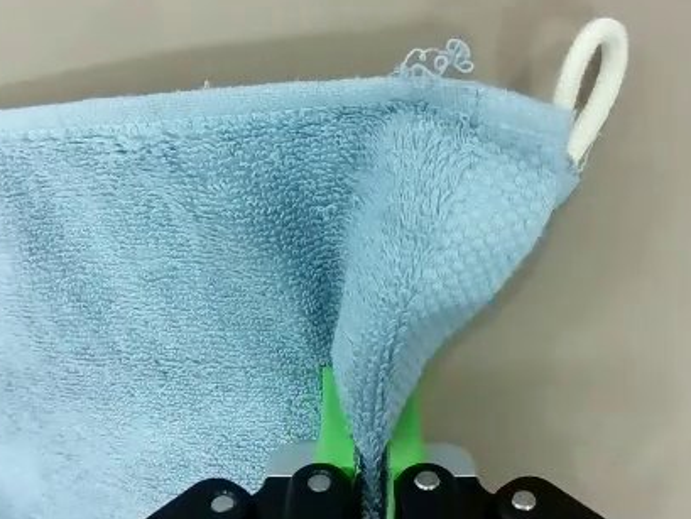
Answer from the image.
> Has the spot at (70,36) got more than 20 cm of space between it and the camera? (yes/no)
No.
